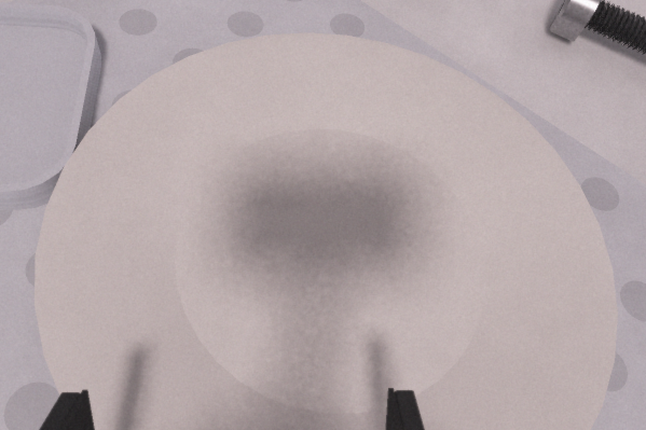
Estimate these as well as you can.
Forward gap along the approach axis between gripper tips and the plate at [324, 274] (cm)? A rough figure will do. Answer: 8 cm forward.
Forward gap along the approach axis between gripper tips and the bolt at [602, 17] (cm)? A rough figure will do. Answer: 18 cm forward.
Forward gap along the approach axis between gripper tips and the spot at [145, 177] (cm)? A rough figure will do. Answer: 10 cm forward.
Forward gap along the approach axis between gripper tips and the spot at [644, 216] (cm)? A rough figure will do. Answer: 12 cm forward.
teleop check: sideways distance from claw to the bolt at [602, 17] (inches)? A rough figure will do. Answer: 6 in to the right, approximately.
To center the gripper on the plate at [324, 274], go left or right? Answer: From what I can see, right.
